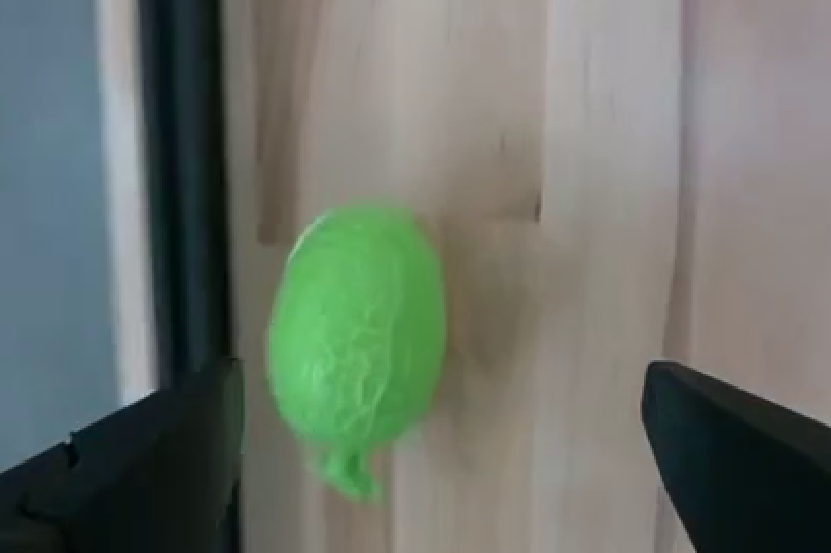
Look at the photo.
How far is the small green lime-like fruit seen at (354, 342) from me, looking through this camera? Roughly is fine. 0.16 metres
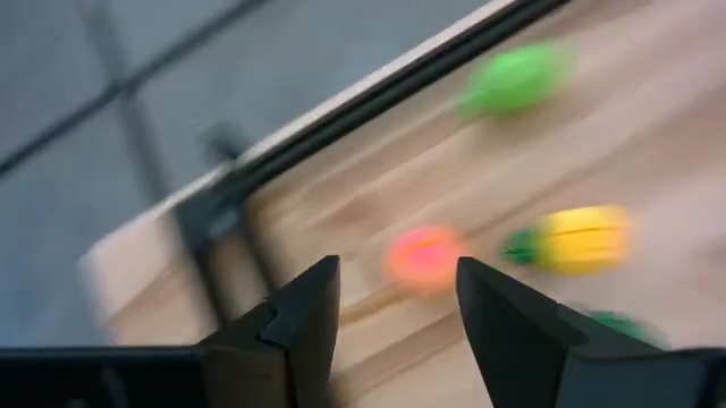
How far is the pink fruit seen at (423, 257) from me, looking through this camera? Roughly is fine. 0.29 metres
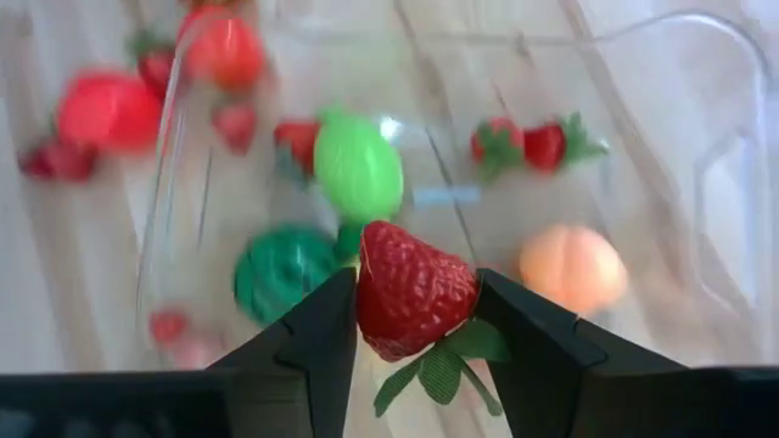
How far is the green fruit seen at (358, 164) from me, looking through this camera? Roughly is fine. 0.23 metres
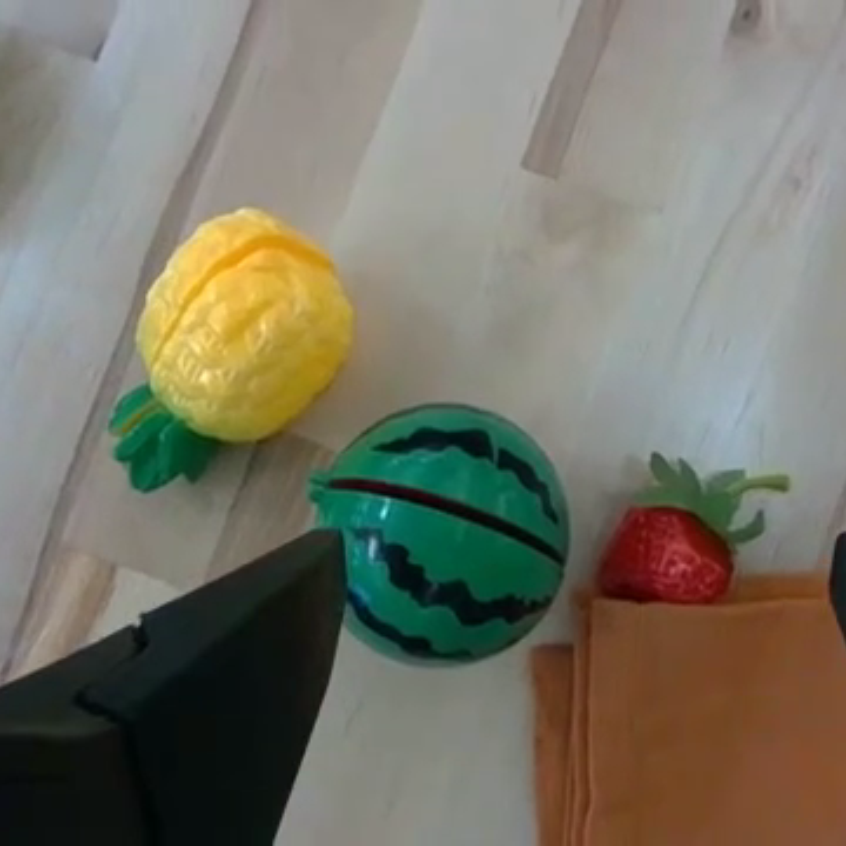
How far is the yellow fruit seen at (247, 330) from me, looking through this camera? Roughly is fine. 0.18 metres
